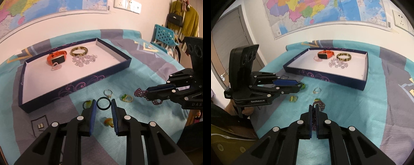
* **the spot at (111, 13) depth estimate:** 0.349 metres.
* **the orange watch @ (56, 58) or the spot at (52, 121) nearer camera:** The spot at (52, 121).
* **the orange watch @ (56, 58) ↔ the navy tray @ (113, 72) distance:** 0.164 metres.
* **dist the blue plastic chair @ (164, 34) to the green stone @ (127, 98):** 0.860 metres.
